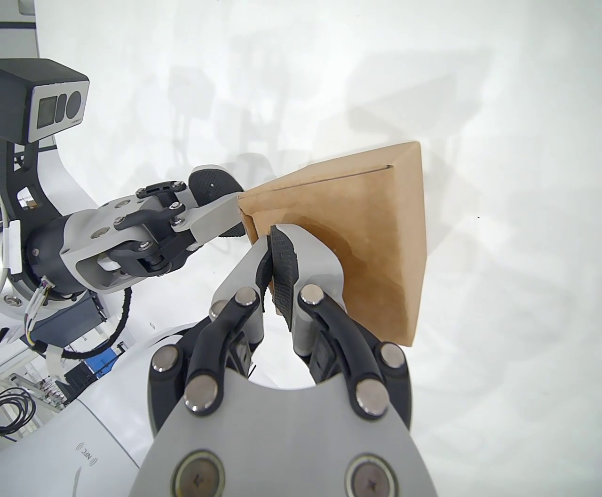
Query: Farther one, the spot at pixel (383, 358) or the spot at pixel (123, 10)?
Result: spot at pixel (123, 10)
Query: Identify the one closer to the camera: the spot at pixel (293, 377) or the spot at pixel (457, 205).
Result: spot at pixel (457, 205)
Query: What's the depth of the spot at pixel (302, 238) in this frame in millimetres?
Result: 100
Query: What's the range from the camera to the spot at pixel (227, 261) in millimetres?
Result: 294
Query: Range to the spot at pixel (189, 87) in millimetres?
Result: 202
